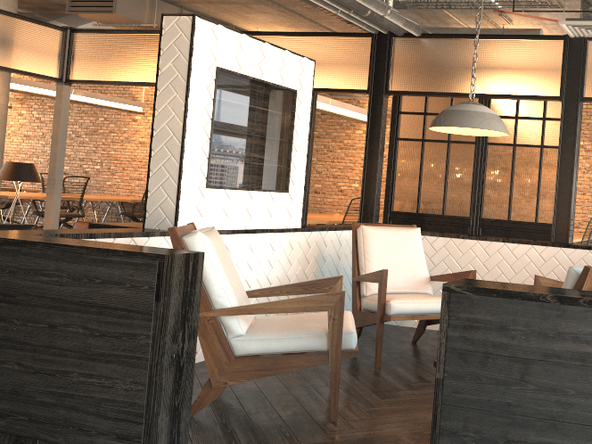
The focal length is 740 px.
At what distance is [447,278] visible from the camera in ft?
17.8

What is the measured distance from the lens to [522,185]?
772 cm

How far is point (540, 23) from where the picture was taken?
7572mm

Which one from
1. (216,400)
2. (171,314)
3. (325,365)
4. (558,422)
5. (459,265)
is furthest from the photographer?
(459,265)

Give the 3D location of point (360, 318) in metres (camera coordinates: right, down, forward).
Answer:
(0.45, 0.68, 5.35)

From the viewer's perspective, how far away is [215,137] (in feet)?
16.5

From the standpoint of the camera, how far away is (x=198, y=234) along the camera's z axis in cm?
391

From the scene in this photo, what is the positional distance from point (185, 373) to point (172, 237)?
714 mm

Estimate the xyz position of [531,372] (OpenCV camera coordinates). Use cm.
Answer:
(80, 53, 249)

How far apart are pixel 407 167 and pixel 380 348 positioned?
3837 millimetres

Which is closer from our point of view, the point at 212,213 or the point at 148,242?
the point at 148,242

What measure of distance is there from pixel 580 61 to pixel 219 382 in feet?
14.4

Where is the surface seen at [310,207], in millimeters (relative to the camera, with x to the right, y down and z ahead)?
(274, -254, 13456)

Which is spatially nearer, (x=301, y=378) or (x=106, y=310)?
(x=106, y=310)

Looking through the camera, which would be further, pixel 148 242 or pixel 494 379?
pixel 148 242

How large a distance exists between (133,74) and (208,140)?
14.5 feet

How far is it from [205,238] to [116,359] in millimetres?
747

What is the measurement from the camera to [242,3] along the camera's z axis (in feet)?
28.3

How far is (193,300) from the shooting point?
3482 millimetres

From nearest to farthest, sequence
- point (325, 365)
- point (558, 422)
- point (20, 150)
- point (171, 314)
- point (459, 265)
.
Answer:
1. point (558, 422)
2. point (171, 314)
3. point (325, 365)
4. point (459, 265)
5. point (20, 150)

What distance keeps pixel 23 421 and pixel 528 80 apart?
15.9 feet

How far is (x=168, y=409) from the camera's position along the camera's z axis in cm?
342

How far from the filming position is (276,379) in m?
4.65
